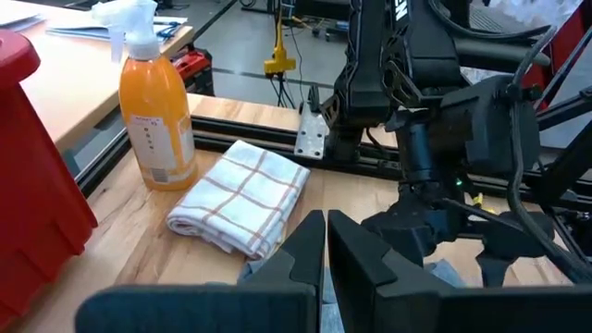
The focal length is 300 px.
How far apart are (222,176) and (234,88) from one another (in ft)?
7.162

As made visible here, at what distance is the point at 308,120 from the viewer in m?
0.602

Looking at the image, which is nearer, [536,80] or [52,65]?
[52,65]

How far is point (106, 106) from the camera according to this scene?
1.809ft

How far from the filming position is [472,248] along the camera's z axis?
43.6 cm

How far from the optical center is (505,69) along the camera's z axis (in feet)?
2.887

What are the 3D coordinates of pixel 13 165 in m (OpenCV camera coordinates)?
(-0.219, -0.003, 0.228)

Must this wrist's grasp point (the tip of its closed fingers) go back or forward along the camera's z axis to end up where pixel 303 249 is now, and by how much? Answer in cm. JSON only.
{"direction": "back", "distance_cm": 3.7}

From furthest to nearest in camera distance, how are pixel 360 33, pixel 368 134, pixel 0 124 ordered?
pixel 368 134
pixel 360 33
pixel 0 124

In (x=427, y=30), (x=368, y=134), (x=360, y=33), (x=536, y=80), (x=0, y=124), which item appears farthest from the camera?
(x=536, y=80)

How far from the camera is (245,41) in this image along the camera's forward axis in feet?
10.689

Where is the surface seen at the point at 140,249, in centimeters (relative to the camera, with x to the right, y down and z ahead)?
(-20.0, 10.1, 37.6)

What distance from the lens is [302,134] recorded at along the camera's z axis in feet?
1.854

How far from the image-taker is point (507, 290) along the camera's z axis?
0.035m

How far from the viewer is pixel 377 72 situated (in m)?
0.423

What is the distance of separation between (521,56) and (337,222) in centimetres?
104.2

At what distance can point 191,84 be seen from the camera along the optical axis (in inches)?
69.45

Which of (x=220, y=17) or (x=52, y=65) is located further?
(x=220, y=17)

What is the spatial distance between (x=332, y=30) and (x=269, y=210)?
3595mm

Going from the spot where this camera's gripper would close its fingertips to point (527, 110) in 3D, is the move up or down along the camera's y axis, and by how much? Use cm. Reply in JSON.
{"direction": "up", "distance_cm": 6.7}

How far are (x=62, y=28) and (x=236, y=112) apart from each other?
1.729 feet

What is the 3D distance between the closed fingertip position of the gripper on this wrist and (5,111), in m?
0.253

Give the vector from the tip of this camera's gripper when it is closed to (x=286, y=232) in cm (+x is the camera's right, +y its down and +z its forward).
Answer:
(-2.7, 7.0, 31.2)

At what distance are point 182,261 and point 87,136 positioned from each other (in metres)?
0.308

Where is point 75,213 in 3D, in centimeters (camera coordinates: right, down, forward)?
(-22.4, 4.4, 29.7)

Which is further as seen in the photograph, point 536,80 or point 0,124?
point 536,80

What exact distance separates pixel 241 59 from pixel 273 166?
2.705 m
